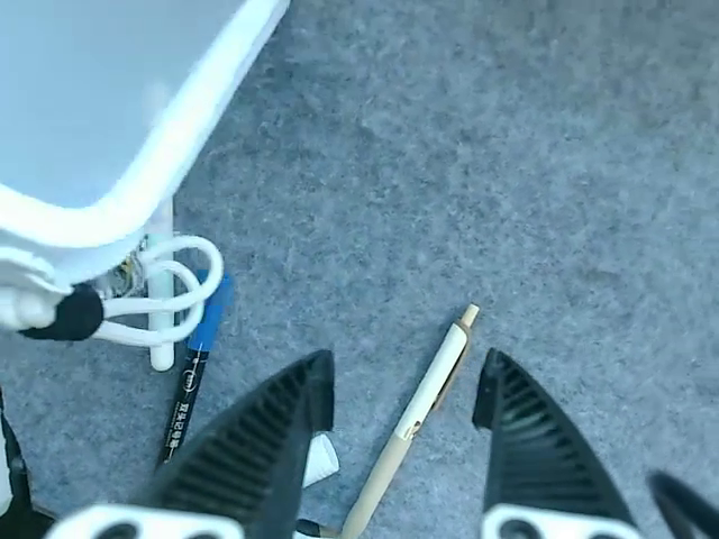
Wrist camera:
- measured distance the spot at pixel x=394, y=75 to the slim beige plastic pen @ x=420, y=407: 17.0 centimeters
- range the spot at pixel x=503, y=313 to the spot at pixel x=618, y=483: 11.1 centimeters
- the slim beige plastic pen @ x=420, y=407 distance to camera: 25.8 centimeters
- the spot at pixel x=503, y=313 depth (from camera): 26.5 centimeters
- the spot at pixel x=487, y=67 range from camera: 26.0 centimeters
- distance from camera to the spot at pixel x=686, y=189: 26.5 centimeters
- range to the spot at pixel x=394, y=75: 25.9 centimeters
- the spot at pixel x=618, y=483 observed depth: 27.1 centimeters
